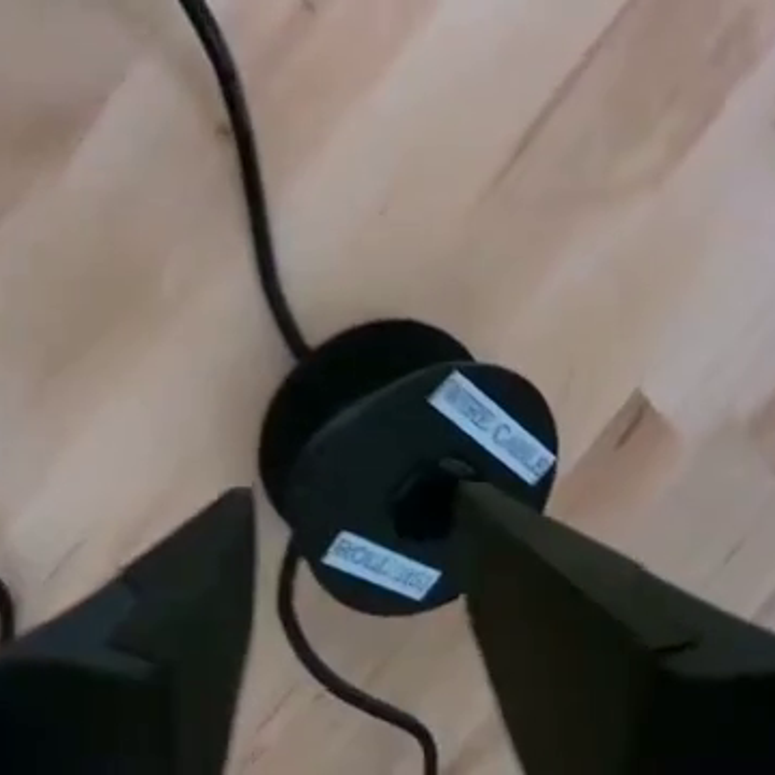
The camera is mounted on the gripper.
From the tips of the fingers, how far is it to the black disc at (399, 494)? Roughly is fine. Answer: I'd put it at 6 centimetres.
